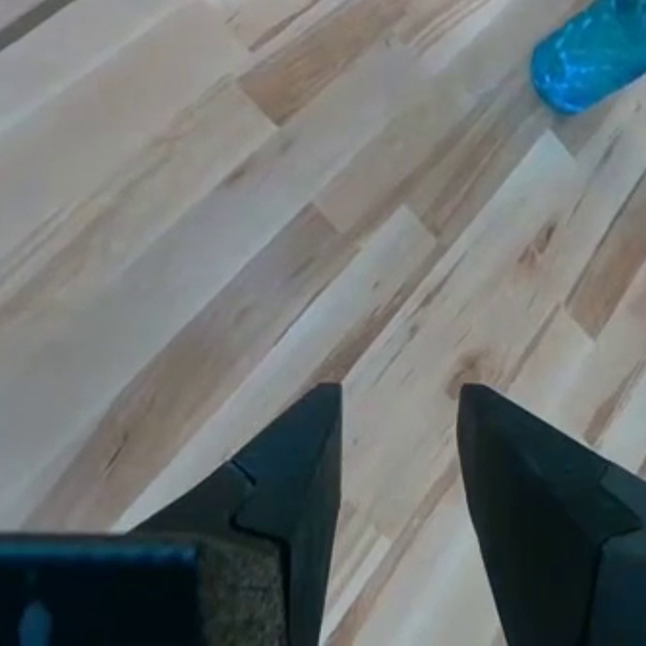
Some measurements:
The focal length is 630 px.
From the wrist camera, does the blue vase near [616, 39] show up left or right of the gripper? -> Right, as far as I can tell.
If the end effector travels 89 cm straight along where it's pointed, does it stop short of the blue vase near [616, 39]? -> No.
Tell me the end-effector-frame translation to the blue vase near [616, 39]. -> Go 16.7 cm right, 7.9 cm up and 36.1 cm forward.
